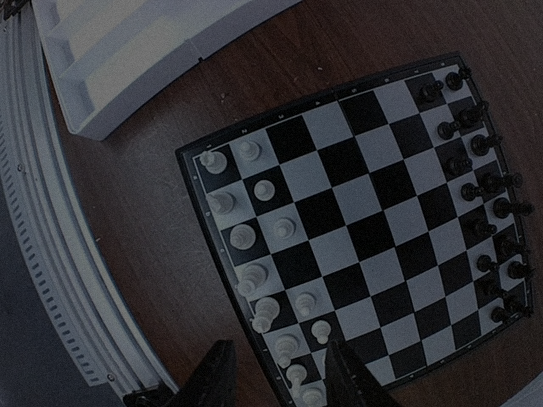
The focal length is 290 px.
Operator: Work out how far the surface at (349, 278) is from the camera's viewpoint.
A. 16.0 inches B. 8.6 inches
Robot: B
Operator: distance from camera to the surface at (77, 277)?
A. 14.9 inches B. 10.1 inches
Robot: B
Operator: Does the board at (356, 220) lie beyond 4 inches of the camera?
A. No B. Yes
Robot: B
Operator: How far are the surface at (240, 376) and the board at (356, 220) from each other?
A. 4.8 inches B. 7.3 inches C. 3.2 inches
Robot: B
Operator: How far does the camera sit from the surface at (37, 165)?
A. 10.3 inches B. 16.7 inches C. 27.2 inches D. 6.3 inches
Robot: A
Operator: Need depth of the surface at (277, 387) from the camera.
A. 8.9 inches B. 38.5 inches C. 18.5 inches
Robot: A
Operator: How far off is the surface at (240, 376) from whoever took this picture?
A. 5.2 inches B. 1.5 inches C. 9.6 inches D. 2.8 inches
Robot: C
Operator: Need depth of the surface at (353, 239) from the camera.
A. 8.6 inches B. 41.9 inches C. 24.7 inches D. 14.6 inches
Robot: A
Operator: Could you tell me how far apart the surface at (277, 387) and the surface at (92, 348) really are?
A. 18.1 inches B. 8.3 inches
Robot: B
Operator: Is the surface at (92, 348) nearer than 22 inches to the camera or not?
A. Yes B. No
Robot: A
